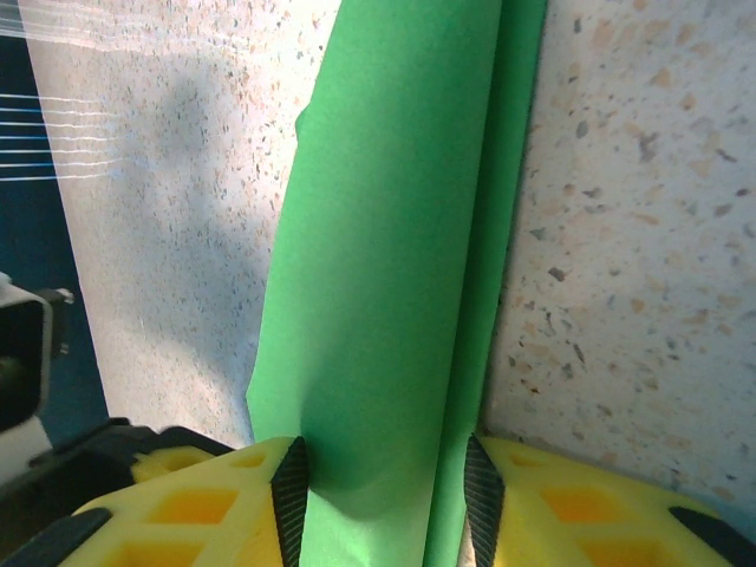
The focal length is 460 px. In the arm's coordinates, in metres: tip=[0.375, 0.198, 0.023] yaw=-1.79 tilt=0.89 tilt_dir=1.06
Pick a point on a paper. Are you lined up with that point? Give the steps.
Paper: pixel (390, 297)
Spot straight below the gripper: (386, 460)
Gap right in the picture: about 0.003 m
Gap up in the picture: about 0.034 m
Picture right, in the arm's axes = (cos(yaw), sin(yaw)) = (cos(-1.79), sin(-1.79)) = (-0.217, -0.976)
Picture up, in the arm's axes = (-sin(yaw), cos(yaw)) = (0.976, -0.217)
Move = gap right * picture right + gap up * picture up = 0.003 * (-0.217, -0.976) + 0.034 * (0.976, -0.217) = (0.033, -0.010) m
New position = tip + move = (0.375, 0.198) + (0.033, -0.010) = (0.408, 0.188) m
Length of the move = sqrt(0.033^2 + (-0.010)^2) = 0.034 m
Lined up (within 0.02 m)? 0.034 >= 0.02, so no
